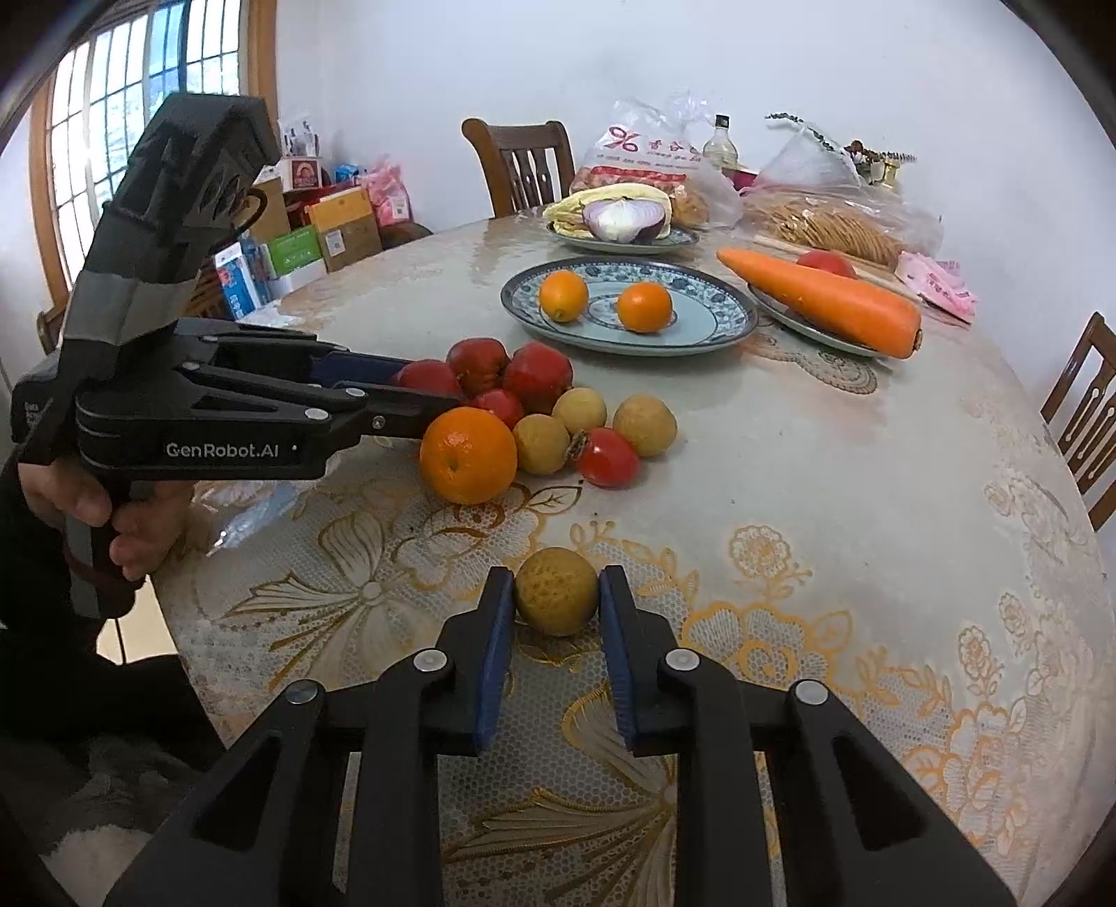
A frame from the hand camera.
Operator: If this photo were flipped upside down, would the carrot appear above the tomato at pixel (606, 458)?
Robot: no
Operator: In an upside-down mirrored copy of this picture, flipped only top to bottom, which half holds the carrot: right or left?
Robot: right
Operator: For someone standing in front of the camera and facing it, is the carrot to their right or left?
Robot: left
Operator: If the two were slid sideways, each keeping its distance from the camera, until they overlapped in the picture, which of the orange at pixel (466, 455) or the carrot would be on top?
Robot: the orange
